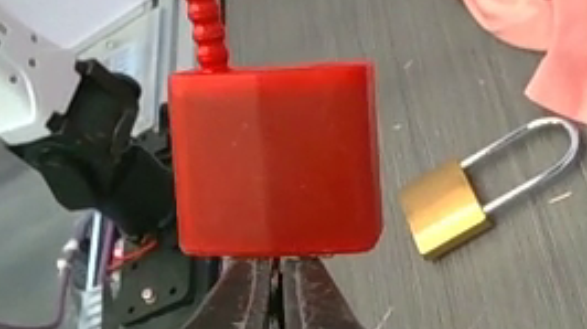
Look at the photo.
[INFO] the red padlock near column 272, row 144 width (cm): 3.2
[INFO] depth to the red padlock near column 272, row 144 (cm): 13.8
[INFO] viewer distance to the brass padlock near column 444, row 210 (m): 0.522
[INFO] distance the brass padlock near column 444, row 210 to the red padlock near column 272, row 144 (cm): 39.7
